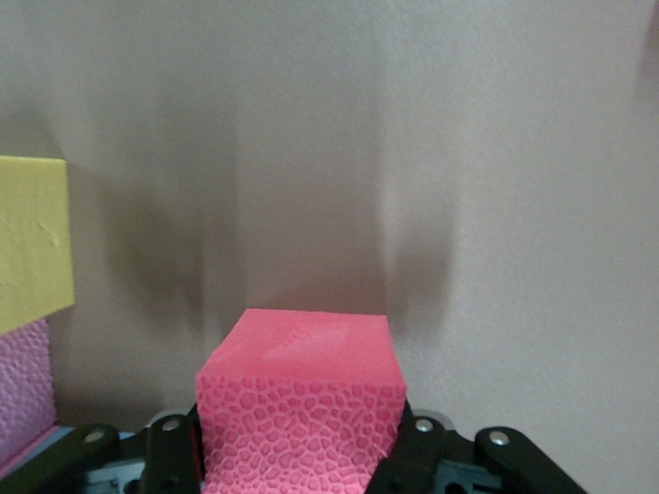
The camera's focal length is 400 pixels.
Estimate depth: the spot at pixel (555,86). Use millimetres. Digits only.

148

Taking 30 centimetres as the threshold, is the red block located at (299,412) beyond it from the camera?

no

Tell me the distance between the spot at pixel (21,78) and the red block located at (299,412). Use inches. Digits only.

6.6

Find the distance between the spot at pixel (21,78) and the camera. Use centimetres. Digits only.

15.8

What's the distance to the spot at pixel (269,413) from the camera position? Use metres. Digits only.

0.115

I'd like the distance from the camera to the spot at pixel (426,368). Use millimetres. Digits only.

171

